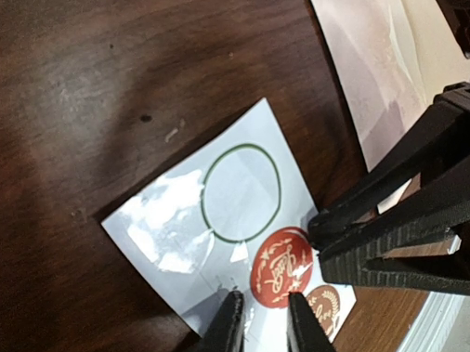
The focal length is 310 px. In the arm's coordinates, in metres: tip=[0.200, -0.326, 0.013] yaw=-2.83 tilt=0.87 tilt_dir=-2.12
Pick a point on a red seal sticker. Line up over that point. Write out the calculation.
Red seal sticker: at (280, 267)
Where the gripper would land: (250, 298)
Error right in the image ≈ 0.014 m
Error up in the image ≈ 0.009 m
Image right, in the arm's axes = (cos(yaw), sin(yaw)) = (cos(-2.83), sin(-2.83)) = (-0.952, -0.307)
Image up, in the arm's axes = (-sin(yaw), cos(yaw)) = (0.307, -0.952)
Move = error right × image right + error up × image up = 0.014 × (-0.952, -0.307) + 0.009 × (0.307, -0.952) = (-0.011, -0.013) m
New position = tip + move = (0.200, -0.326) + (-0.011, -0.013) = (0.189, -0.339) m
Length of the move = √((-0.011)² + (-0.013)²) = 0.017 m
Lined up already (within 0.02 m)? 0.017 < 0.02, so yes
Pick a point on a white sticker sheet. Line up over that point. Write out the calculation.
White sticker sheet: at (171, 227)
Where the gripper would land: (250, 298)
Error right in the image ≈ -0.029 m
Error up in the image ≈ 0.028 m
Image right, in the arm's axes = (cos(yaw), sin(yaw)) = (cos(-2.83), sin(-2.83)) = (-0.952, -0.307)
Image up, in the arm's axes = (-sin(yaw), cos(yaw)) = (0.307, -0.952)
Move = error right × image right + error up × image up = -0.029 × (-0.952, -0.307) + 0.028 × (0.307, -0.952) = (0.036, -0.018) m
New position = tip + move = (0.200, -0.326) + (0.036, -0.018) = (0.236, -0.344) m
Length of the move = √(0.036² + (-0.018)²) = 0.040 m
Lined up already (within 0.02 m)? 0.040 ≥ 0.02, so no
